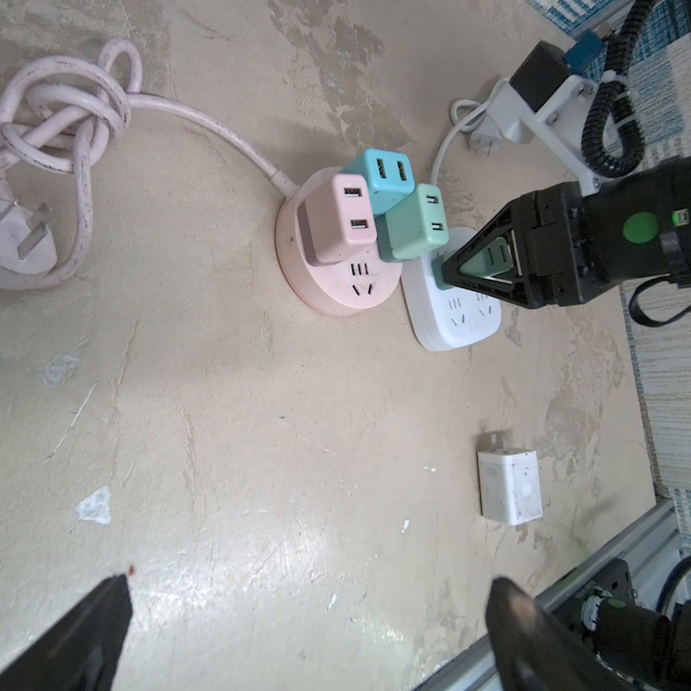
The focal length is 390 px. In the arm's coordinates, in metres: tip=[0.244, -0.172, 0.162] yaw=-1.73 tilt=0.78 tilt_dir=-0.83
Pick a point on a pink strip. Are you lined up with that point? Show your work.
Pink strip: pixel (334, 287)
Spot straight below the gripper: (166, 457)
Gap right in the image ≈ 0.103 m
Gap up in the image ≈ 0.102 m
Image right, in the arm's axes = (cos(yaw), sin(yaw)) = (cos(-1.73), sin(-1.73)) = (-0.159, -0.987)
Image up, in the arm's axes = (-sin(yaw), cos(yaw)) = (0.987, -0.159)
Move = gap right × image right + gap up × image up = 0.103 × (-0.159, -0.987) + 0.102 × (0.987, -0.159) = (0.084, -0.118) m
Goal = tip + move = (0.244, -0.172) + (0.084, -0.118) = (0.328, -0.290) m
Length of the move = √(0.084² + (-0.118)²) = 0.145 m
Lined up (within 0.02 m)? 0.145 ≥ 0.02, so no
